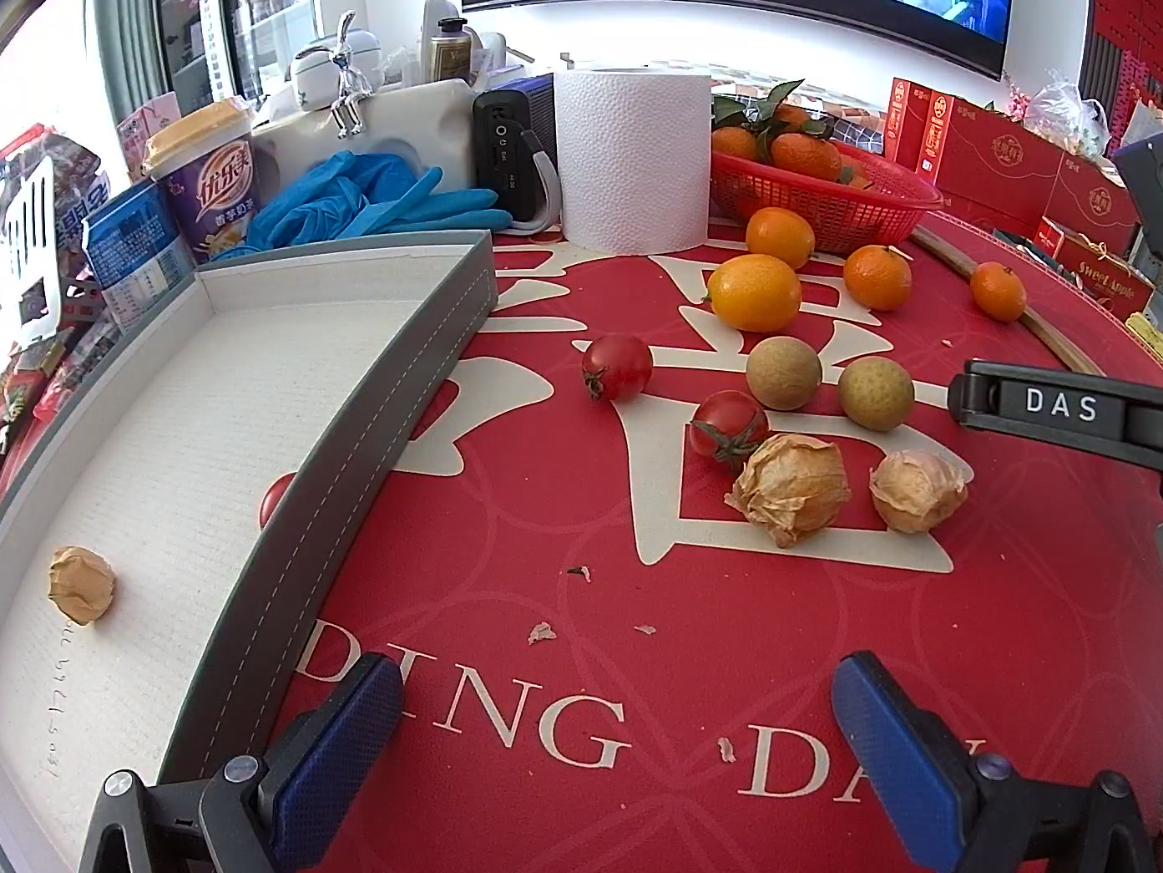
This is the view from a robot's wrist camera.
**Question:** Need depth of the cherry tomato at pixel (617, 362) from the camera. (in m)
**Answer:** 0.158

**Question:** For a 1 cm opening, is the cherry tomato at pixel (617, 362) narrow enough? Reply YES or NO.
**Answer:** NO.

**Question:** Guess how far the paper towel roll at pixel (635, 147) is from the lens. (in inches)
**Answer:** 7.7

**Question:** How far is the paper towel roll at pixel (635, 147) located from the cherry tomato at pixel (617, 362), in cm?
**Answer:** 12.9

